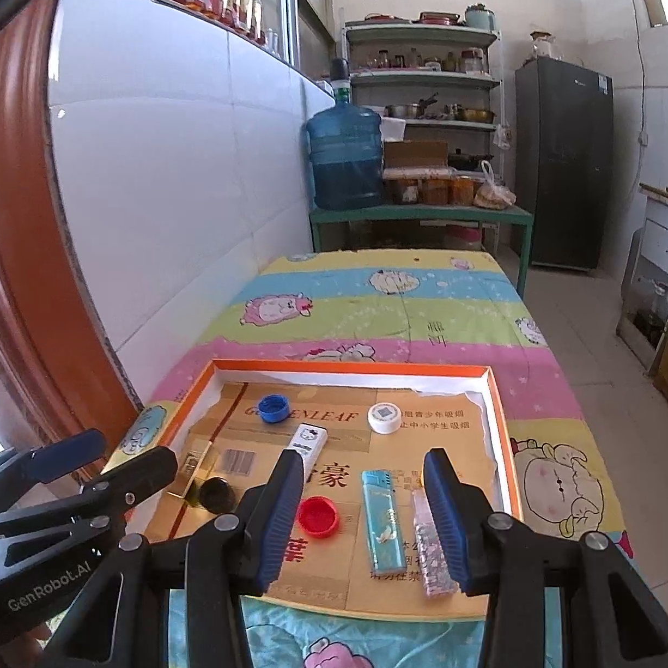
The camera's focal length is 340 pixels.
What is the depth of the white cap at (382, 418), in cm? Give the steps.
True size ≈ 3.0 cm
Endpoints: (368, 418), (401, 418)
Size in pixels = 401 - 368 = 33 px
Distance from the camera = focal length · true size / size in pixels = 340 · 3.0 / 33 = 30.9 cm
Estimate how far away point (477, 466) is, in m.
0.258
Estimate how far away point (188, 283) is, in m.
0.444
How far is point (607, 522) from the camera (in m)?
0.200
